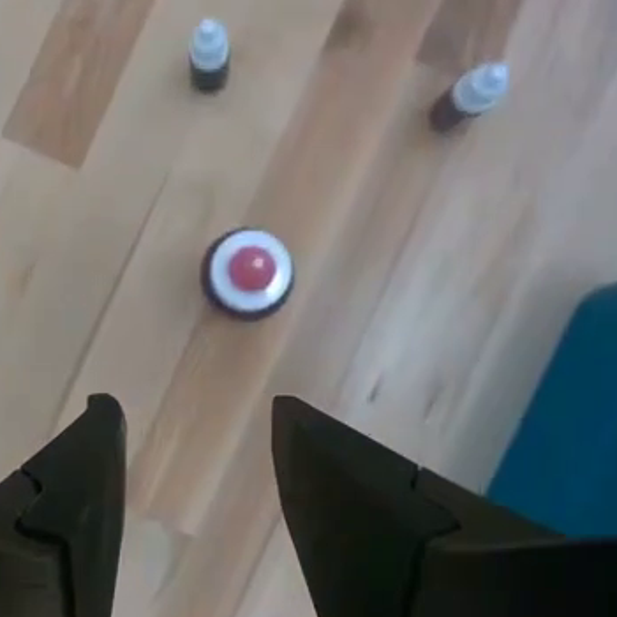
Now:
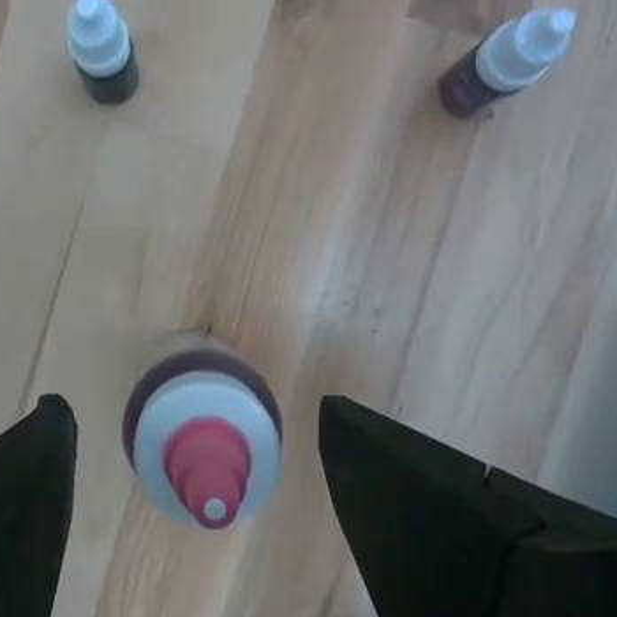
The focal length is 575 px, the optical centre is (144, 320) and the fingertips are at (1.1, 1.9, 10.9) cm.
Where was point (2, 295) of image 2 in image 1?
[111, 214]
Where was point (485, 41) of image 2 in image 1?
[457, 81]
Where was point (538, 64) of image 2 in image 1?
[489, 96]
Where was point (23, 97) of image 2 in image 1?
[148, 81]
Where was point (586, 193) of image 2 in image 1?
[521, 194]
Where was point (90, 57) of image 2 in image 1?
[203, 57]
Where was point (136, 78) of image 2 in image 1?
[226, 78]
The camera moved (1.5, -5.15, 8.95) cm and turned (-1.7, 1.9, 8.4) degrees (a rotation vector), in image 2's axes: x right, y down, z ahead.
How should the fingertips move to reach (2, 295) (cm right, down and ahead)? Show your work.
Same point in image 1: (111, 214)
Lens distortion: small
Corrected for the turn = (111, 214) rotated by (1.7, -1.9, -8.4) degrees = (75, 203)
Shift in y = 203 - 295 = -92 px
Pixels from centre = 203 - 320 = -117 px
Depth = (focal length × move down - pixels from centre × move ahead) / shift = (575 × (-5.15) - (-117) × 8.95) / (-92) = (-2961.25 - (-1047.15)) / (-92) = -1914.1 / (-92) = 20.8 cm
Right of the camera = (x - centre x) × depth / focal length = (2 - 144) × 20.8 / 575 = -5.1 cm
Down from the camera = (y - centre y) × depth / focal length = (295 - 320) × 20.8 / 575 = -0.9 cm
Offset = (right, down, depth) - fingertips = (-5.1, -0.9, 20.8) - (1.1, 1.9, 10.9) = (-6.2, -2.8, 9.9) cm
Would closing now pinch that exact spot? no
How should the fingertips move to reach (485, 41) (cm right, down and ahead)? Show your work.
Same point in image 1: (457, 81)
Lens distortion: small
Corrected for the turn = (457, 81) rotated by (1.7, -1.9, -8.4) degrees = (398, 23)
Shift in x = 398 - 485 = -87 px
Pixels from centre = 398 - 144 = 254 px
Depth = (focal length × move right - pixels from centre × move ahead) / shift = (575 × 1.5 - 254 × 8.95) / (-87) = (862.5 - 2273.3) / (-87) = -1410.8 / (-87) = 16.2 cm
Right of the camera ≈ 9.7 cm
Down from the camera ≈ -8.0 cm
Offset = (right, down, depth) - fingertips = (9.7, -8.0, 16.2) - (1.1, 1.9, 10.9) = (8.6, -9.9, 5.3) cm
Would closing now pinch that exact spot? no
